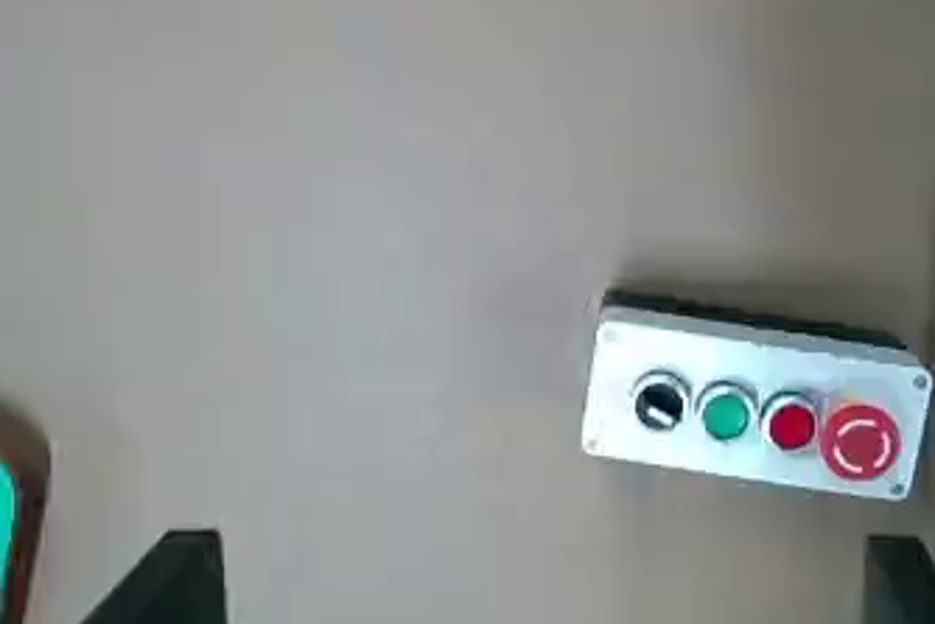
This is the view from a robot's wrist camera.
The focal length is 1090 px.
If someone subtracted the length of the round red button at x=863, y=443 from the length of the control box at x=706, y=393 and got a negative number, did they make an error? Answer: yes
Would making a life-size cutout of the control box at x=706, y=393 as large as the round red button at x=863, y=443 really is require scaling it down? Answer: yes
